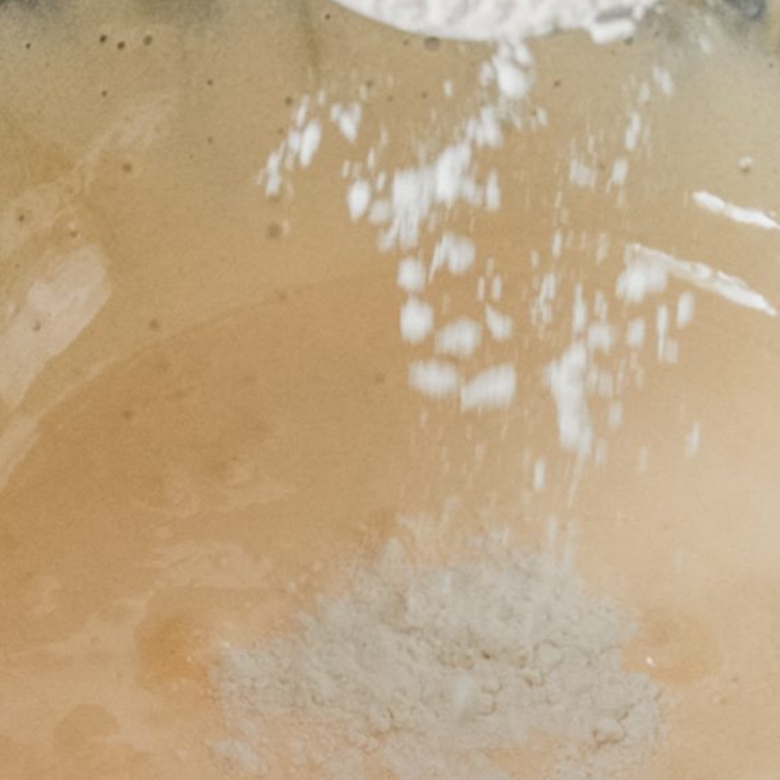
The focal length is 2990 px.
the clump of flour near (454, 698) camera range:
466 mm.
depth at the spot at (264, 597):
482 mm.
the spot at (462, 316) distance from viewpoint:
532 mm.
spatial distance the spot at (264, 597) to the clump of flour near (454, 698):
38 mm.
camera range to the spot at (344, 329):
528 mm.
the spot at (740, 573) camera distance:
494 mm.
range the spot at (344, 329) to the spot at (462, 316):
21 mm.
